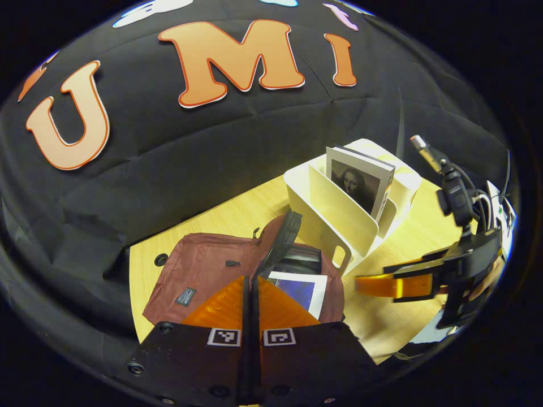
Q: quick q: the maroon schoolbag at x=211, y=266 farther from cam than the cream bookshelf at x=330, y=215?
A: no
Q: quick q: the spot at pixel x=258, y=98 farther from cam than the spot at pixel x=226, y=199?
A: no
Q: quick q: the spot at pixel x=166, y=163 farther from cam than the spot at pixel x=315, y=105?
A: no
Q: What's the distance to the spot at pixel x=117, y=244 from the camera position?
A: 47.8 centimeters
